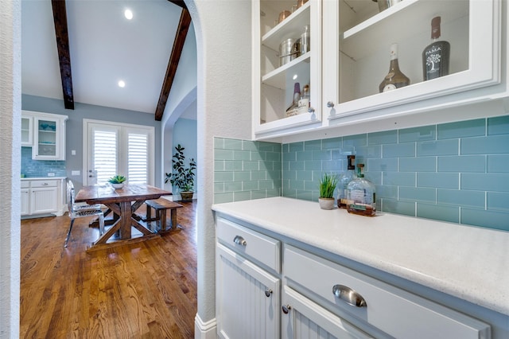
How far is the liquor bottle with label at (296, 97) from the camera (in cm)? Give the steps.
Edges: (297, 82), (290, 116)
Real span ~ 22.1 cm
Span in the image = sqrt((297 - 290)**2 + (116 - 82)**2) = 35 px
Focal length ~ 200 px
Distance from the camera = focal length * real span / span in the image = 200 * 22.1 / 35 = 126.3 cm
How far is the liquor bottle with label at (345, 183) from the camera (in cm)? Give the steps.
Edges: (355, 155), (337, 207)
Real span ~ 31.4 cm
Span in the image = sqrt((355 - 337)**2 + (207 - 155)**2) = 55 px
Distance from the camera = focal length * real span / span in the image = 200 * 31.4 / 55 = 114.2 cm
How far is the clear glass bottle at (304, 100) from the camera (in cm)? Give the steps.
Edges: (304, 85), (304, 112)
Real span ~ 16.3 cm
Span in the image = 112 - 85 = 27 px
Distance from the camera = focal length * real span / span in the image = 200 * 16.3 / 27 = 120.7 cm
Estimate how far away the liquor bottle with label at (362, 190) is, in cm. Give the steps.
Edges: (360, 163), (361, 215)
Real span ~ 25.8 cm
Span in the image = sqrt((361 - 360)**2 + (215 - 163)**2) = 52 px
Distance from the camera = focal length * real span / span in the image = 200 * 25.8 / 52 = 99.2 cm
